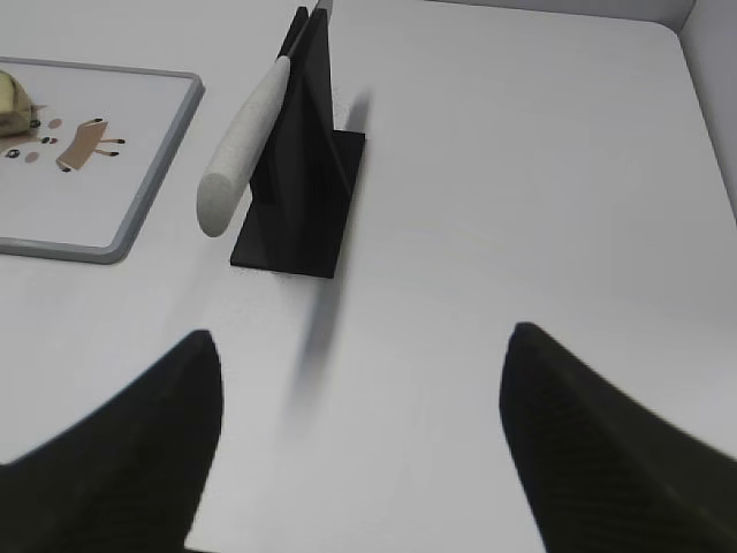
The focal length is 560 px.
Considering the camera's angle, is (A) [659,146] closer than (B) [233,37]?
Yes

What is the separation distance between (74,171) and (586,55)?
49.4cm

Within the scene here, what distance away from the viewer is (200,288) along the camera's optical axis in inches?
16.07

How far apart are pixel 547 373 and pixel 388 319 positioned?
0.983ft

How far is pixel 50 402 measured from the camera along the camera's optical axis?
0.356m

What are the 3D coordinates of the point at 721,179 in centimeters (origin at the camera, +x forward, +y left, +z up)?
(47.9, -29.5, 6.4)

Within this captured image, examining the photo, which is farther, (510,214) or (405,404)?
(510,214)

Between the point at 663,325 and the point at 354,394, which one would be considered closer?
the point at 354,394

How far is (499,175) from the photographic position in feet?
1.569

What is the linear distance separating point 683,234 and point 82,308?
449mm

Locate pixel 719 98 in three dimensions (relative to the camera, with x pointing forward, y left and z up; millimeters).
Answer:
(522, -319, 144)

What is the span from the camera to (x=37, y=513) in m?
0.061

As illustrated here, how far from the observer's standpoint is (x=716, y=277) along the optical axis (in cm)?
41.9

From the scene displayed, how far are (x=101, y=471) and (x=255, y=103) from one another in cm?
26.2

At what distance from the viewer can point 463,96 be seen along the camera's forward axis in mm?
539

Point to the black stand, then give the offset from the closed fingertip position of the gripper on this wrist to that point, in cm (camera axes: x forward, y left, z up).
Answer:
[302,173], offset (27.7, 4.7, 8.3)

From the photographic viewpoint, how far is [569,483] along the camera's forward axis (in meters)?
0.089

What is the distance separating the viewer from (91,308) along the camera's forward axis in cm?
39.7
